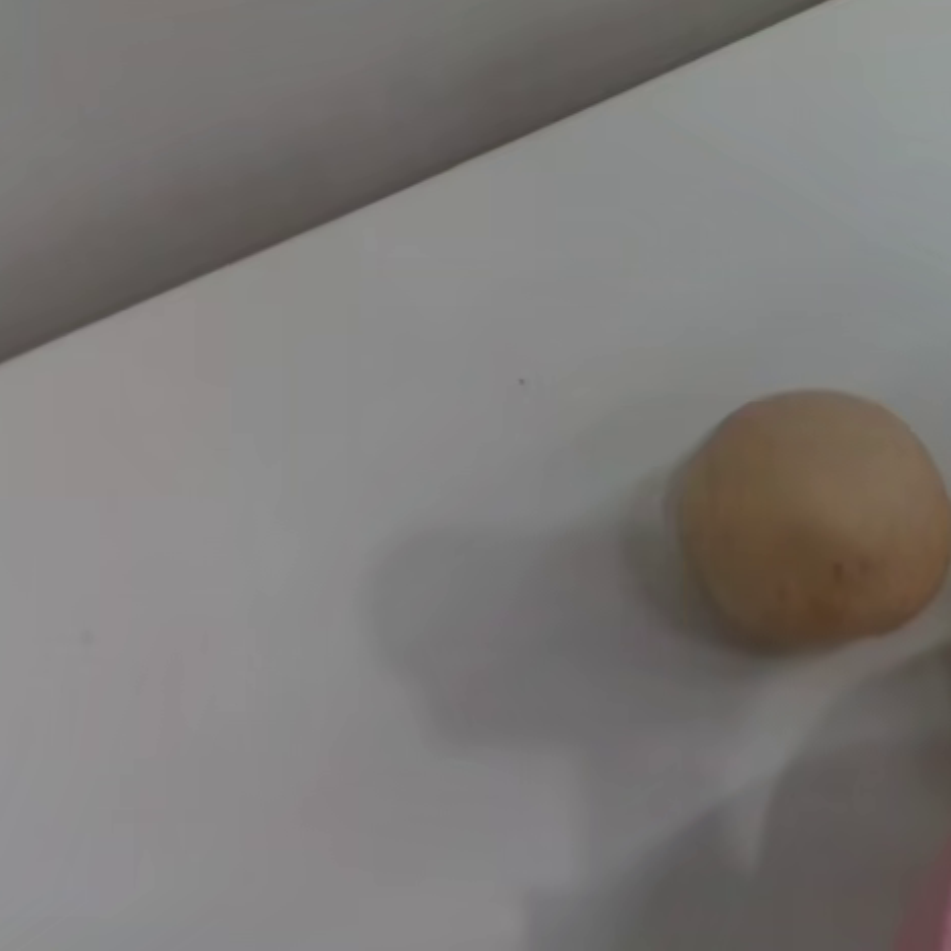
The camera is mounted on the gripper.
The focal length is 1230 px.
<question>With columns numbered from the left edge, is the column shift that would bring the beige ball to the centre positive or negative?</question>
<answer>negative</answer>
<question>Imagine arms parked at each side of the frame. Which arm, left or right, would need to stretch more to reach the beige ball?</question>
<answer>left</answer>
